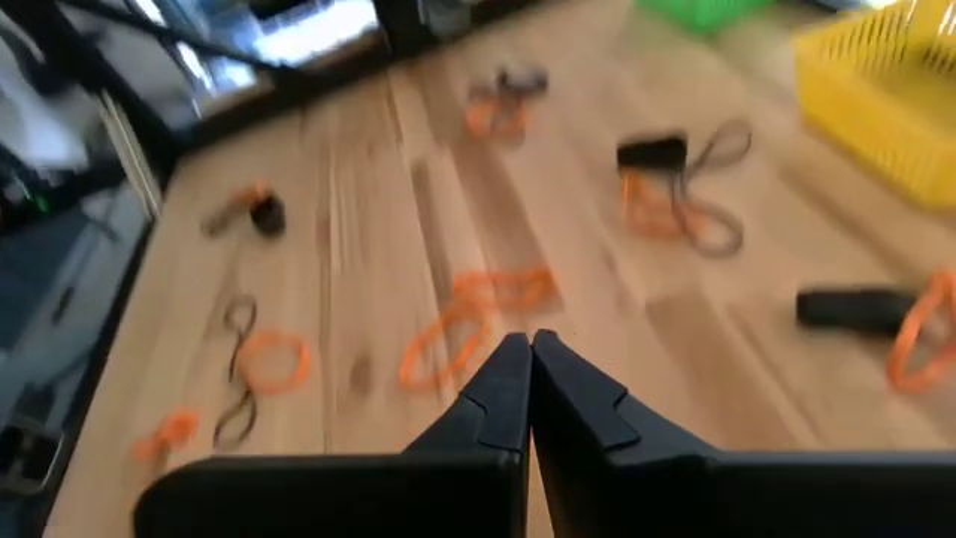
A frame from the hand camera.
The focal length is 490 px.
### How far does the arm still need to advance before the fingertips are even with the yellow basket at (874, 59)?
Approx. 29.5 centimetres.

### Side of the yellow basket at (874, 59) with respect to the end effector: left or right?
That's right.

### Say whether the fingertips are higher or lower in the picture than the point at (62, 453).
The fingertips are higher in the picture.

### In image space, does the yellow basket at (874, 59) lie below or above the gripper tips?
In the frame, the yellow basket at (874, 59) is above the gripper tips.

